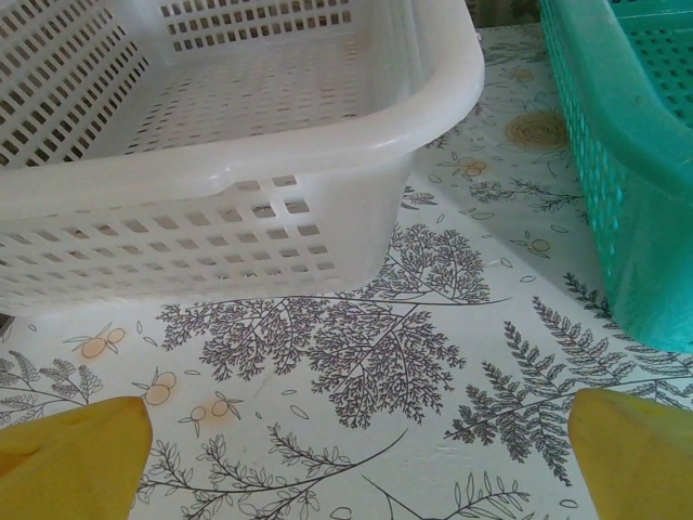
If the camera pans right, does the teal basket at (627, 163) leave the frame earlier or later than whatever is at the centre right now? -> later
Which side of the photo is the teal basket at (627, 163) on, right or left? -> right
